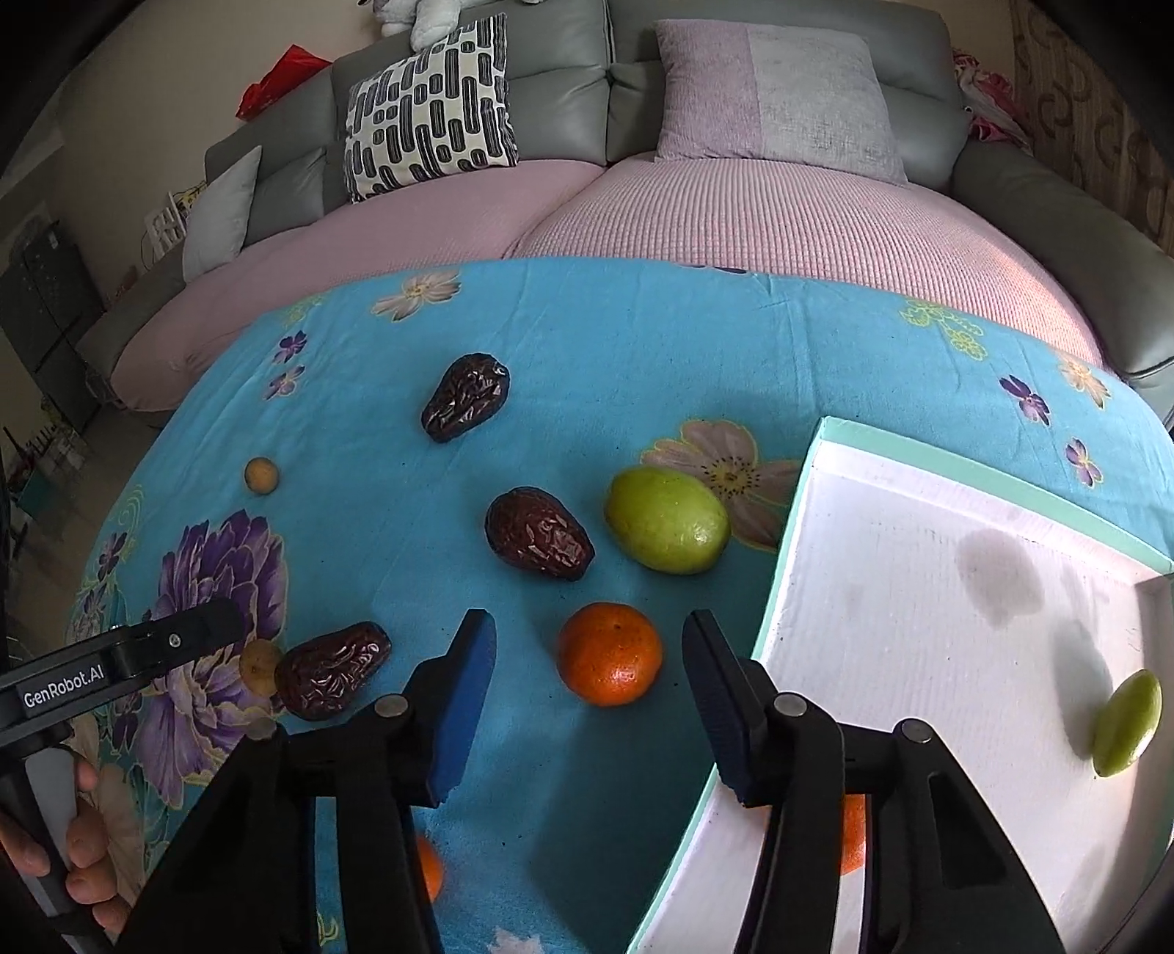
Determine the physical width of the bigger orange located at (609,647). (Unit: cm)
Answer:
Close to 3.4cm.
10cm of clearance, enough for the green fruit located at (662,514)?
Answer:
Yes.
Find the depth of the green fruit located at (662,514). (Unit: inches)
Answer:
Approximately 6.3in.
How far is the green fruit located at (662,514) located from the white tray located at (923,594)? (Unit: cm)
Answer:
It comes to 11.8cm.
